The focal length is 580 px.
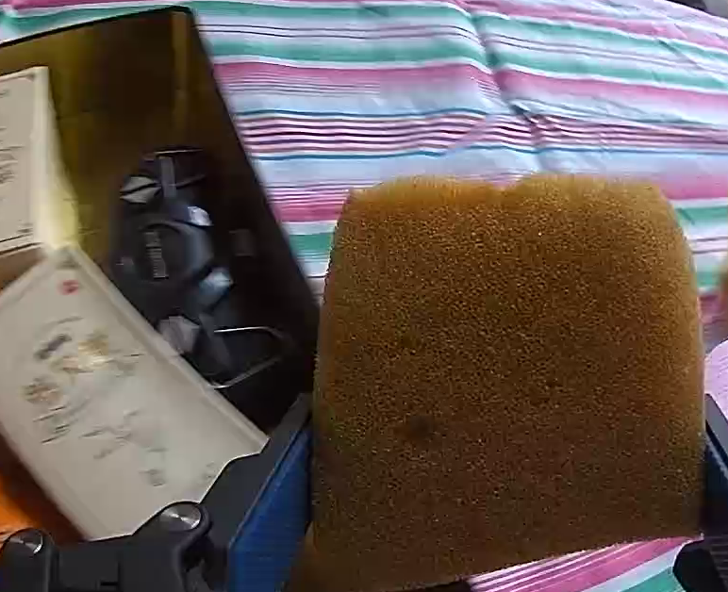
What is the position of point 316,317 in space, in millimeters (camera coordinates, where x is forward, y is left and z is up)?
(171, 14, -6)

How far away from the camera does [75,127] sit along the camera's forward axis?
248 millimetres

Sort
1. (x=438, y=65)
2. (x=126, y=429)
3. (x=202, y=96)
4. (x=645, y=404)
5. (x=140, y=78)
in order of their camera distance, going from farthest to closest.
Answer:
(x=438, y=65) → (x=140, y=78) → (x=202, y=96) → (x=126, y=429) → (x=645, y=404)

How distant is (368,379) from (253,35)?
270 mm

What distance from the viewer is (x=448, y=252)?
115 mm

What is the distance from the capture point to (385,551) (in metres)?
0.102

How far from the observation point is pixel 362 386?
10.9 centimetres

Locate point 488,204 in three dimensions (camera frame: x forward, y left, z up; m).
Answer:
(0.116, -0.026, 0.019)

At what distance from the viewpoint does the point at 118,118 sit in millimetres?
255

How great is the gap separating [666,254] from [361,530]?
81 mm

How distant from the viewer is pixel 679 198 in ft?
1.002

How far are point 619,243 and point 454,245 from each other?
1.32 inches

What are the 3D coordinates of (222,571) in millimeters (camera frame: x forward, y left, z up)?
(77, 23, -40)

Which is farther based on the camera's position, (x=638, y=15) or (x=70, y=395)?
(x=638, y=15)

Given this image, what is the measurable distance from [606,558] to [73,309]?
0.196 m

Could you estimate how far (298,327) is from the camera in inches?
7.23

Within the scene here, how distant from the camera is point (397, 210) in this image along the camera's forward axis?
4.68 inches

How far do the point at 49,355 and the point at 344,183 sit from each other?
0.540 ft

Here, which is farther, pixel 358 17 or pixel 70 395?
pixel 358 17

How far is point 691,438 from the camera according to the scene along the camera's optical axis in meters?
0.093

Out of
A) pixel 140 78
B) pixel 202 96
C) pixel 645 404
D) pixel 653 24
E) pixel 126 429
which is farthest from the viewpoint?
pixel 653 24

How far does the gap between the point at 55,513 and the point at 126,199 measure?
117 mm

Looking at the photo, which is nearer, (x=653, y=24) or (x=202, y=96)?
(x=202, y=96)
